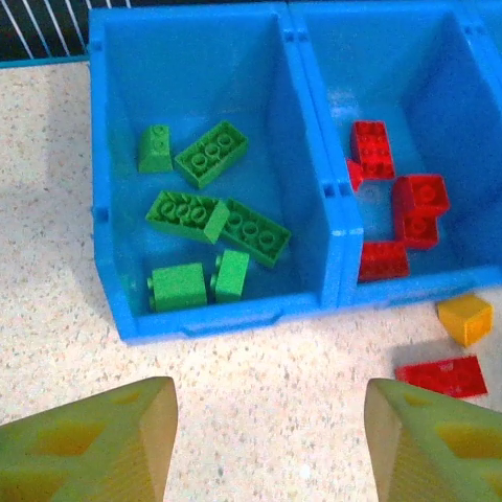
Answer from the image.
Question: If you pan a magnifier downward starting at the photo's top edge, which of the red lego @ column 450, row 377 or the green lego @ column 220, row 146 does it pass over first? Return JSON.
Answer: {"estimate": "the green lego"}

Question: Suppose a straight sweep across the picture passes the yellow lego @ column 466, row 316 and then the green brick @ column 248, row 230. Does it end on the right or left side? Return JSON.
Answer: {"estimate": "left"}

Question: Which side of the yellow lego @ column 466, row 316, left or right from the camera's view, can a gripper come in from sideways with no risk of bumping the green brick @ column 248, row 230? Return JSON.
Answer: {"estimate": "right"}

Question: Of the two sideways gaps around the red lego @ column 450, row 377, is the gap to the left border the smaller one? Return JSON.
Answer: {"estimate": "no"}

Question: Which direction, right or left, must x grow across the image so that the green lego @ column 220, row 146 gets a smaller x than the red lego @ column 450, row 377? Return JSON.
Answer: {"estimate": "right"}

